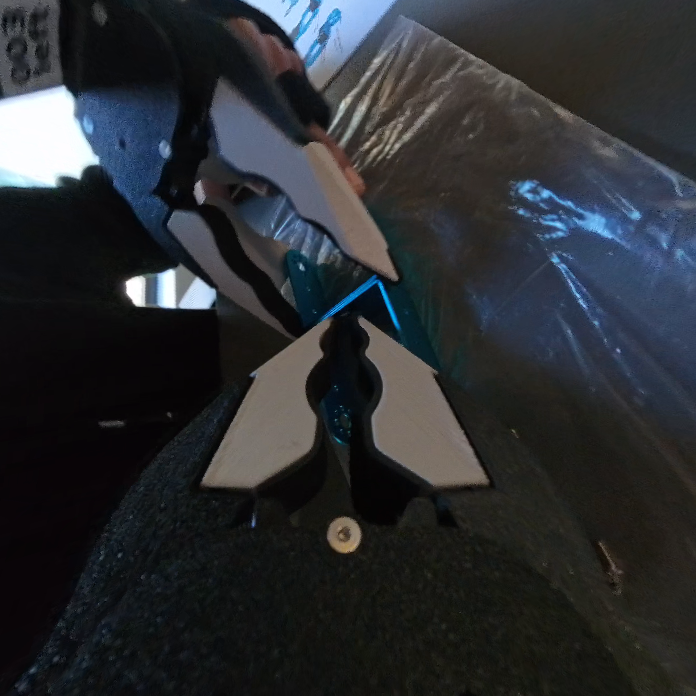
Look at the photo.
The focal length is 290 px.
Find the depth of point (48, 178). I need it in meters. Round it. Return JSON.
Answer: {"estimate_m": 1.62}
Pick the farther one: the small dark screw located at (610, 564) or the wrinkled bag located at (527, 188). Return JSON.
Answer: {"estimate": "wrinkled bag"}
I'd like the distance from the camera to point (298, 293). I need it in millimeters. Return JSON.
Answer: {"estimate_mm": 180}
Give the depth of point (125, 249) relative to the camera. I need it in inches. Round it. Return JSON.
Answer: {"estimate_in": 12}
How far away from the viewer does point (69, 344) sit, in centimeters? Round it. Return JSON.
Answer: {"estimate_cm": 22}
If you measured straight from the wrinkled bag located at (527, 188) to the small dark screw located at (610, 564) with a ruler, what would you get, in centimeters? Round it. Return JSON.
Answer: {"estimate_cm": 14}
